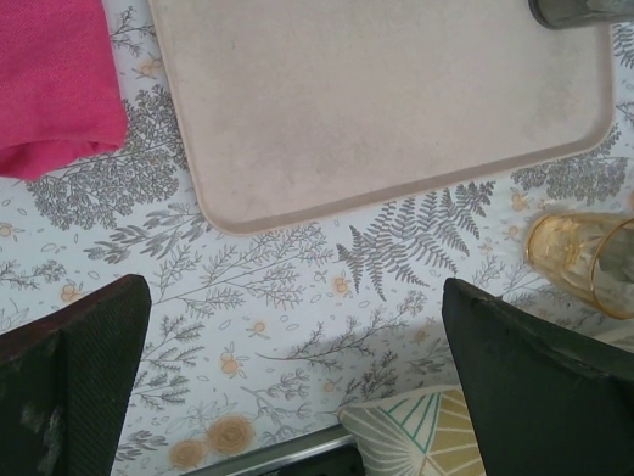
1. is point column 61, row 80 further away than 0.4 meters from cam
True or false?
False
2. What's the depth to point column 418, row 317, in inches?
Somewhere near 17.6 inches.
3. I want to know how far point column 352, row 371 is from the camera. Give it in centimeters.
About 44.1 centimeters from the camera.
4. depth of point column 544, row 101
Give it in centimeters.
The camera is 43.2 centimeters from point column 544, row 101.
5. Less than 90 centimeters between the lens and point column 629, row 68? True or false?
True
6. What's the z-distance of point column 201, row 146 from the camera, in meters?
Roughly 0.360 meters from the viewpoint.
